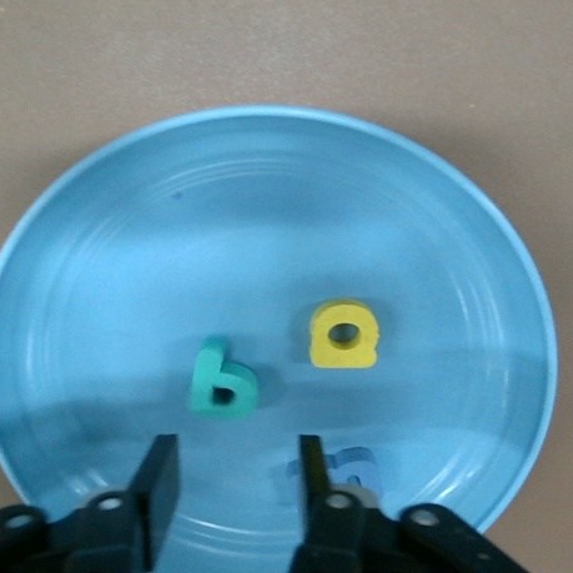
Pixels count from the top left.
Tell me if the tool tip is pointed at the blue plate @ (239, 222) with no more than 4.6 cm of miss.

no

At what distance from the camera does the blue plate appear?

17 cm, roughly.

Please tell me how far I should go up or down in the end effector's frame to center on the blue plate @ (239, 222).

You'd move 8 cm up.

